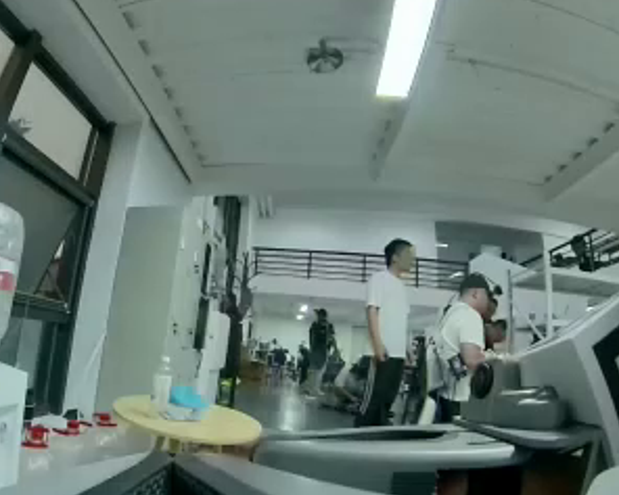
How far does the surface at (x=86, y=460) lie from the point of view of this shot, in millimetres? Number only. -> 1026
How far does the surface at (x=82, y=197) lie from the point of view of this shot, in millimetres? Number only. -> 1719
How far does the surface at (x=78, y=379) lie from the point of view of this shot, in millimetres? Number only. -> 1448
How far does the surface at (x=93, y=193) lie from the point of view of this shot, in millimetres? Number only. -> 1845
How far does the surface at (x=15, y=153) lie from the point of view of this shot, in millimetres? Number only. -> 1132
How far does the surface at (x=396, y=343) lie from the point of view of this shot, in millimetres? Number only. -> 2581
